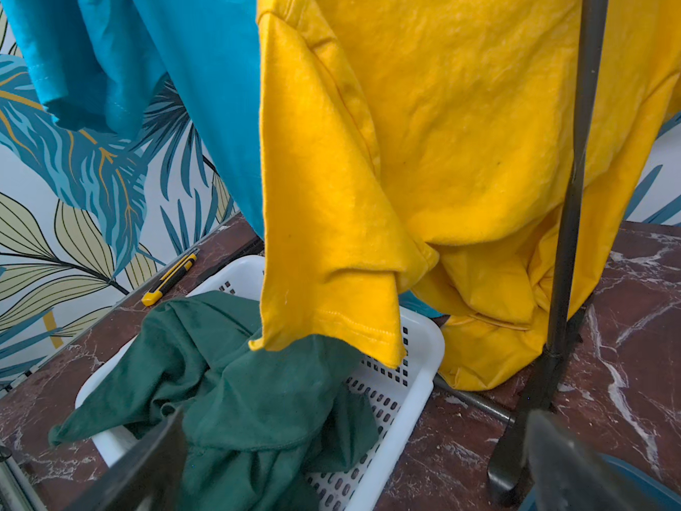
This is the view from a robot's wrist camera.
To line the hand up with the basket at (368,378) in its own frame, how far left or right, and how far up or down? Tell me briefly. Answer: Go 1.4 cm right and 24.5 cm down.
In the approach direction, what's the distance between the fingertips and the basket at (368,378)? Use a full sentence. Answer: The gripper's remaining advance to be level with the basket at (368,378) is 24.0 cm.
